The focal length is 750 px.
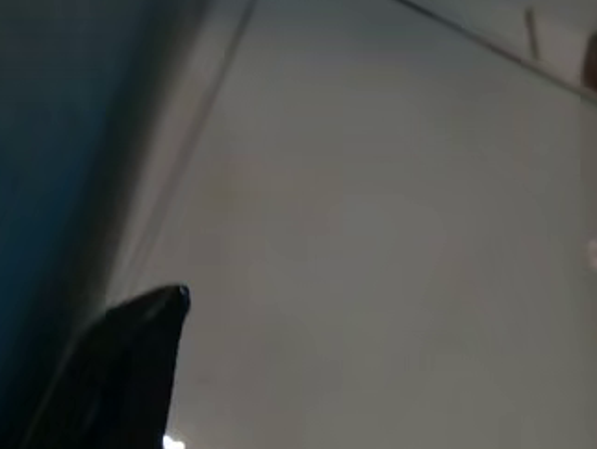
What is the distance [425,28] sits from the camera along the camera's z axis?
0.605 meters

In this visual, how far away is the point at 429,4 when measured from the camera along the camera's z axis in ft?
1.961

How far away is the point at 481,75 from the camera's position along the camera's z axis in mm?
623

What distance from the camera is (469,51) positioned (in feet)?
2.016

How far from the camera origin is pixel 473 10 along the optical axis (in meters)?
0.602

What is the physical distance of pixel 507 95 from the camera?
631 millimetres

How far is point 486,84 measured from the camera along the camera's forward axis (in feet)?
2.055

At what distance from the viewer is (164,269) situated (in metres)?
0.678
